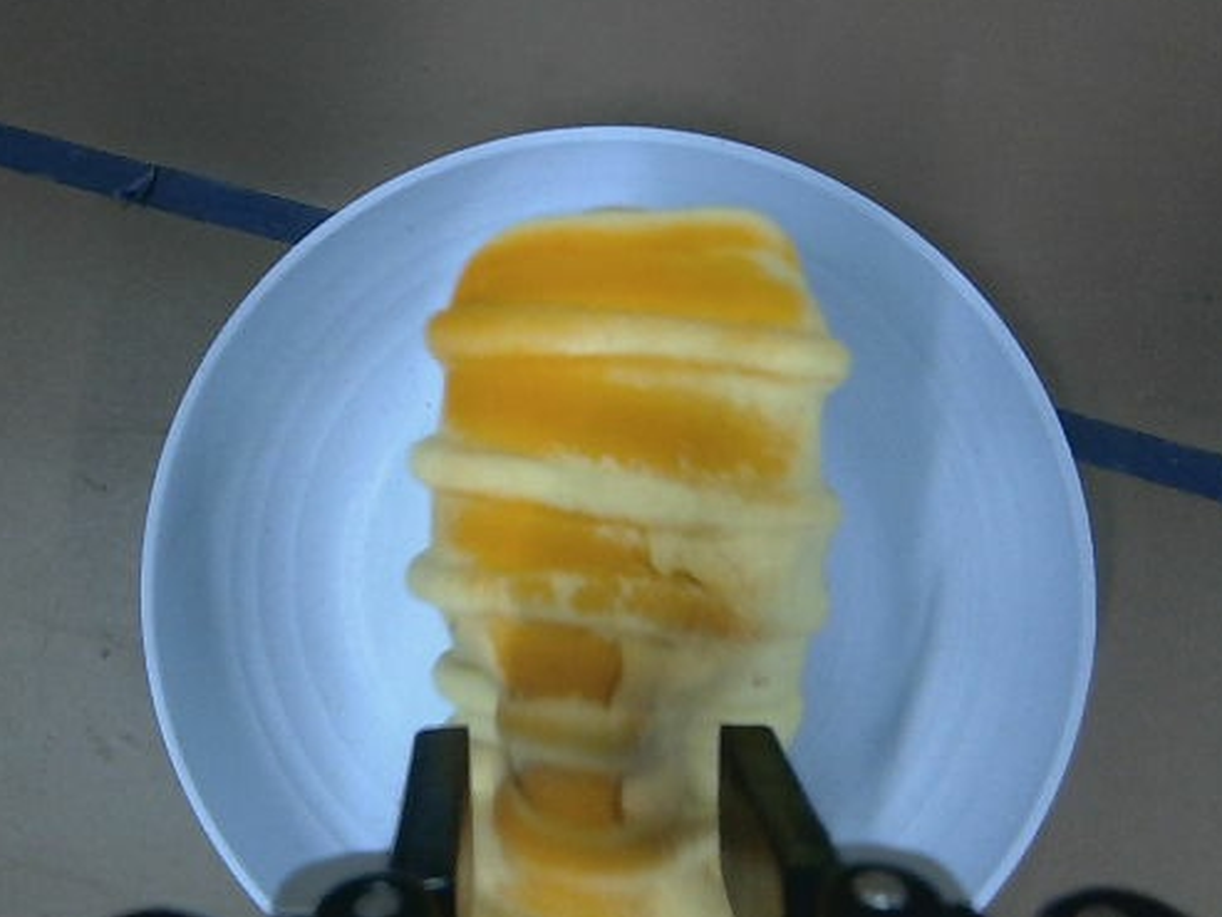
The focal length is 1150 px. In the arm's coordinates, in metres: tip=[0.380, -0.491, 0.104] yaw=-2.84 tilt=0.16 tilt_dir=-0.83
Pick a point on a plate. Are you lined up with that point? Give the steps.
Plate: at (291, 645)
Spot straight below the gripper: (593, 785)
Offset right in the image ≈ -0.069 m
Offset up in the image ≈ 0.001 m
Image right, in the arm's axes = (cos(yaw), sin(yaw)) = (cos(-2.84), sin(-2.84)) = (-0.955, -0.297)
Image up, in the arm's axes = (-sin(yaw), cos(yaw)) = (0.297, -0.955)
Move = offset right × image right + offset up × image up = -0.069 × (-0.955, -0.297) + 0.001 × (0.297, -0.955) = (0.066, 0.020) m
New position = tip + move = (0.380, -0.491) + (0.066, 0.020) = (0.446, -0.471) m
Length of the move = √(0.066² + 0.020²) = 0.069 m
Lined up (within 0.02 m)? 0.069 ≥ 0.02, so no
